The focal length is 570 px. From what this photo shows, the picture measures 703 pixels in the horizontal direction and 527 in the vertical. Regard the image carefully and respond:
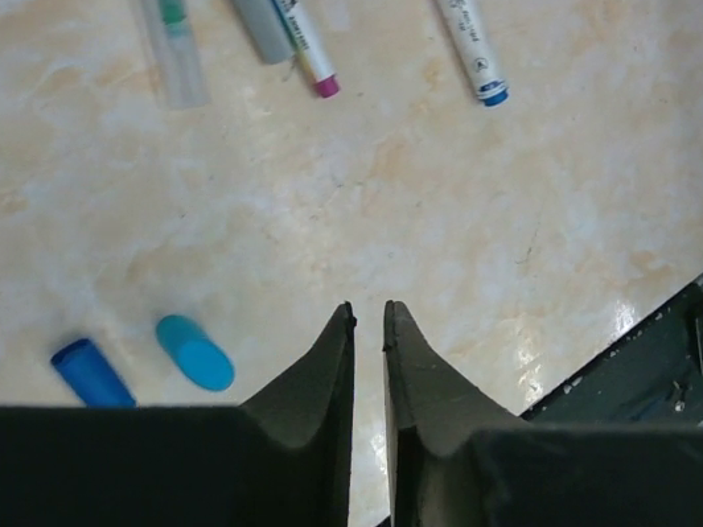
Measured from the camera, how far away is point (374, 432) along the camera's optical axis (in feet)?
0.957

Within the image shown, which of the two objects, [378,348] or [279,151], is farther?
[378,348]

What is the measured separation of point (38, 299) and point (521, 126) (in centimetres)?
24.2

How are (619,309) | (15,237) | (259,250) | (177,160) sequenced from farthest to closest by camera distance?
(619,309) → (259,250) → (177,160) → (15,237)

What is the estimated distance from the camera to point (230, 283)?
0.786ft

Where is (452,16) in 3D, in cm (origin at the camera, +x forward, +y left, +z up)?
(26.6, -4.8, 11.8)

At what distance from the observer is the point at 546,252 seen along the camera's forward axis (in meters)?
0.332

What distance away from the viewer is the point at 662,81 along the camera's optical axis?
1.177ft

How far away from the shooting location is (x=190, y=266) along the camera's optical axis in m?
0.230

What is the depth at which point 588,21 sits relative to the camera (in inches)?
12.41

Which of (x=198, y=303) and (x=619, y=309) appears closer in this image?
(x=198, y=303)

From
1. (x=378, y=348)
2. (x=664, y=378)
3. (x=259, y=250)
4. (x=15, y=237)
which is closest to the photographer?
(x=15, y=237)

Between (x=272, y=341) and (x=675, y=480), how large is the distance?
230 mm

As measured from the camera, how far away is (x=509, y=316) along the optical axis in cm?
32.6

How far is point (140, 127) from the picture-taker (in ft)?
0.692

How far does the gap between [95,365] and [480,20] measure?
227mm

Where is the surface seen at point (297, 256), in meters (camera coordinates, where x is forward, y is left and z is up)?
(0.252, 0.023, 0.003)

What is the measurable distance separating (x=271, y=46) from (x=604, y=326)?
0.920 ft

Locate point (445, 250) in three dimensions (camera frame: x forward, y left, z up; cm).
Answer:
(29.4, -4.9, 0.7)

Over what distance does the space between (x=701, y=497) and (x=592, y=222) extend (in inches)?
13.57

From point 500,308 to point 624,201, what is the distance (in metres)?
0.119

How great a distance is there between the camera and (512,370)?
1.098 feet

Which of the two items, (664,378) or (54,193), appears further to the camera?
(664,378)
